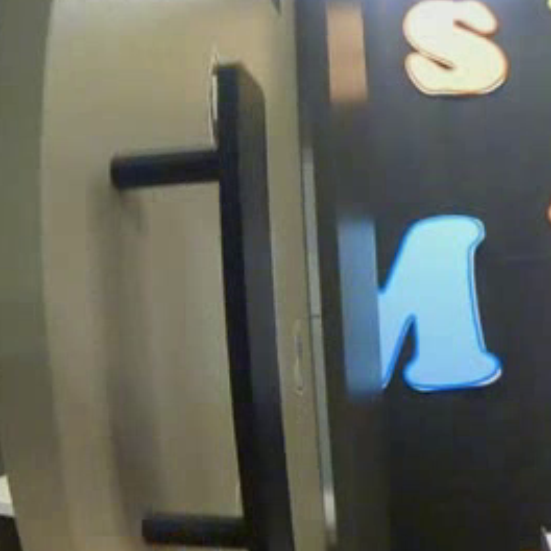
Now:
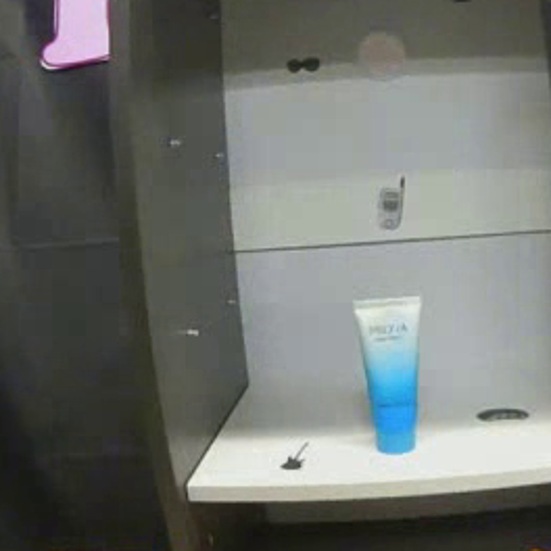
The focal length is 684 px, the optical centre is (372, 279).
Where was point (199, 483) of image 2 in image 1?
out of view
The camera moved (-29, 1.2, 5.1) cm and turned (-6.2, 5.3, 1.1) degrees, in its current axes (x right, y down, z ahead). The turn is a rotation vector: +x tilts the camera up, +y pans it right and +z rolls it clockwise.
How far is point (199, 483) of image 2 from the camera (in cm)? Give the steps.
Match in image 1: out of view, so can't triangulate
Estimated depth ≈ 45.2 cm
